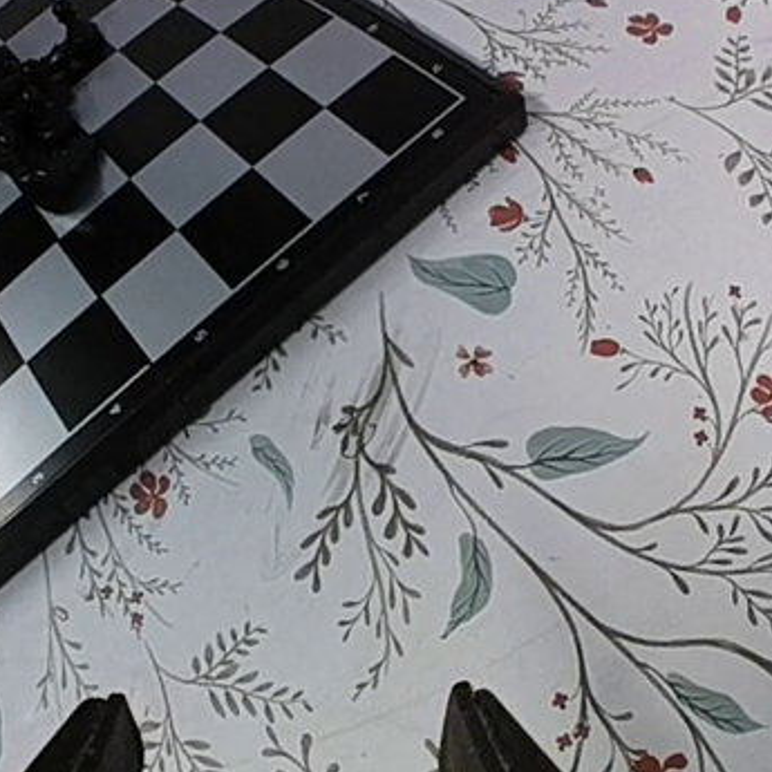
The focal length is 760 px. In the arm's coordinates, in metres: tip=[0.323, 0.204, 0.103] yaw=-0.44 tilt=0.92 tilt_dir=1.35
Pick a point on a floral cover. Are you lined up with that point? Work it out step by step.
Floral cover: at (719, 370)
Going straight down, the gripper lands at: (390, 704)
Gap right in the image ≈ 0.100 m
Gap up in the image ≈ 0.078 m
Image right, in the arm's axes = (cos(yaw), sin(yaw)) = (cos(-0.44), sin(-0.44)) = (0.905, -0.426)
Image up, in the arm's axes = (-sin(yaw), cos(yaw)) = (0.426, 0.905)
Move = gap right × image right + gap up × image up = 0.100 × (0.905, -0.426) + 0.078 × (0.426, 0.905) = (0.124, 0.028) m
New position = tip + move = (0.323, 0.204) + (0.124, 0.028) = (0.447, 0.232) m
Length of the move = √(0.124² + 0.028²) = 0.127 m
Lined up (within 0.02 m)? 0.127 ≥ 0.02, so no
